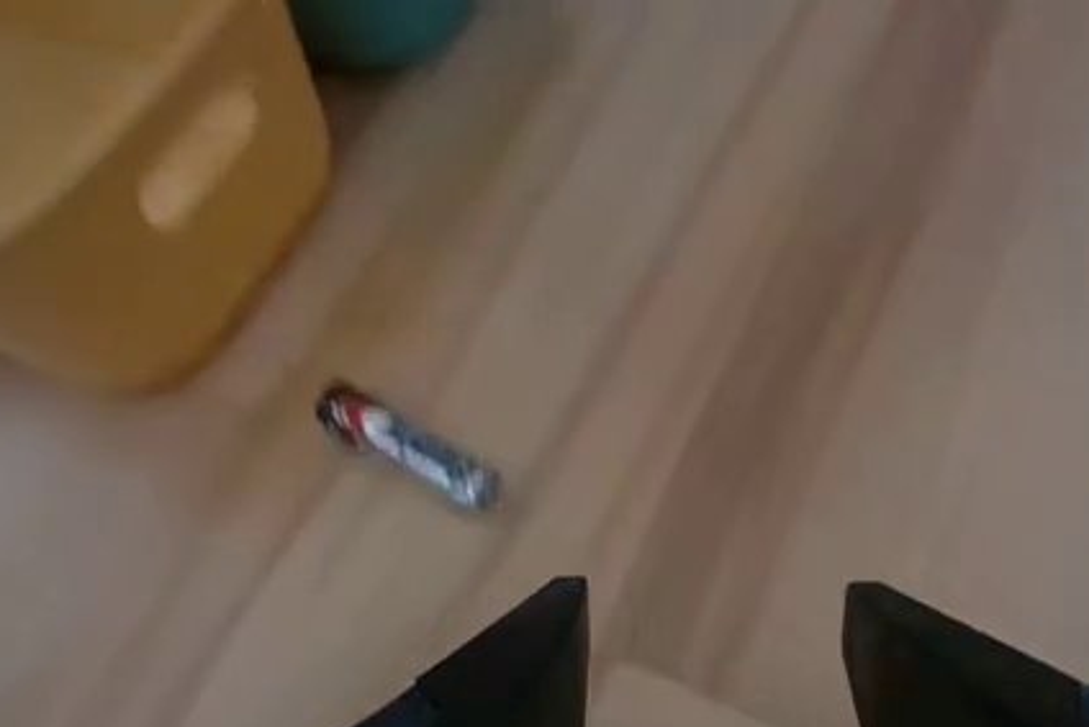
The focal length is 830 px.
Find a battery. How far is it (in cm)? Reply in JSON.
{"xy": [407, 450], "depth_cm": 17.1}
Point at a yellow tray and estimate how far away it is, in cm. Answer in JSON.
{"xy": [93, 232], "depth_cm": 14.7}
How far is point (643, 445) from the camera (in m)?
0.17
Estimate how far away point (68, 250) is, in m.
0.14
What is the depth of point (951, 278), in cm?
18.3
